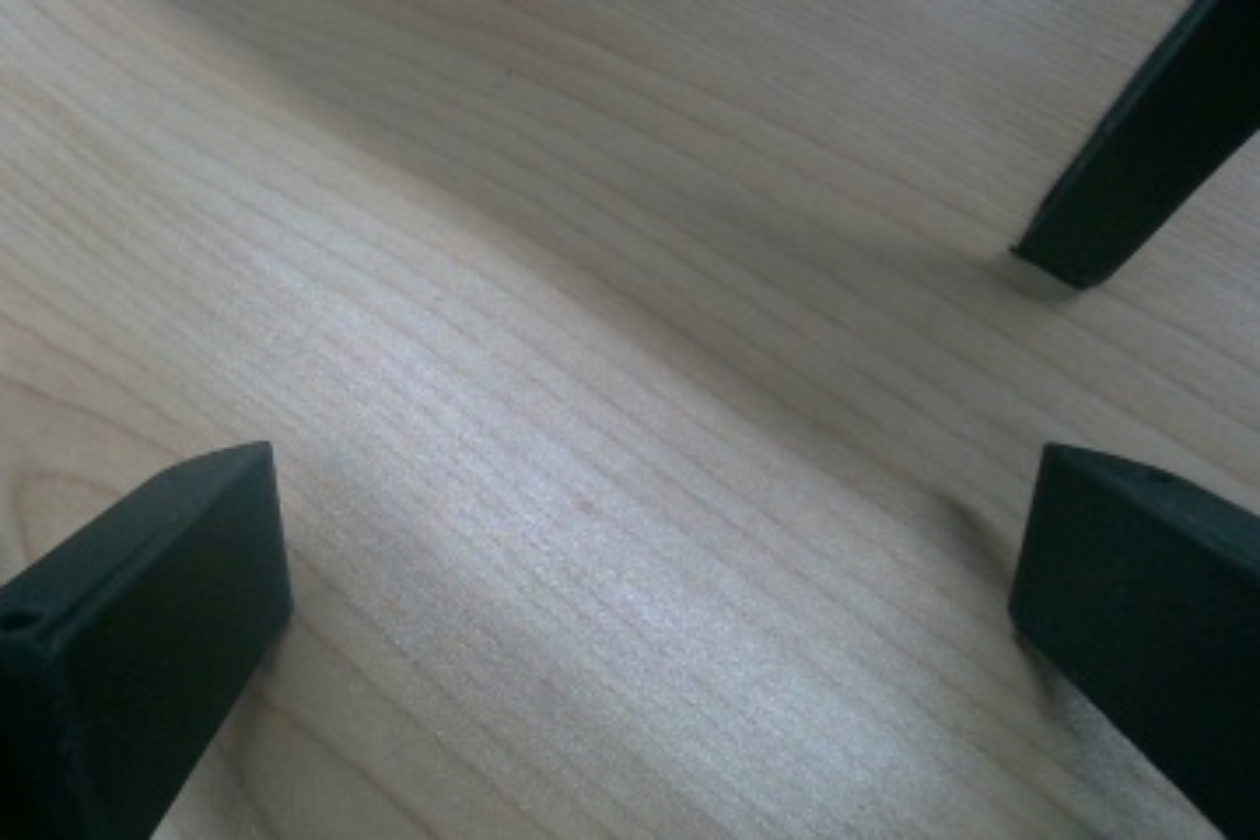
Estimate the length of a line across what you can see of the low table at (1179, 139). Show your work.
Real size ≈ 1.4 cm
Endpoints: (1128, 88), (1212, 172)
Apparent size = √((1212 - 1128)² + (172 - 88)²) = 119 px
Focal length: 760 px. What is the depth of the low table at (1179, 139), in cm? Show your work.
Depth = focal length · real size / apparent size = 760 · 1.4 / 119 = 8.9 cm
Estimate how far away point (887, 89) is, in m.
0.14
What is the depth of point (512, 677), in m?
0.09
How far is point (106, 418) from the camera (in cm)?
10.7
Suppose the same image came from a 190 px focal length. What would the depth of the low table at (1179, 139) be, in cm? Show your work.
Depth = focal length · real size / apparent size = 190 · 1.4 / 119 = 2.2 cm
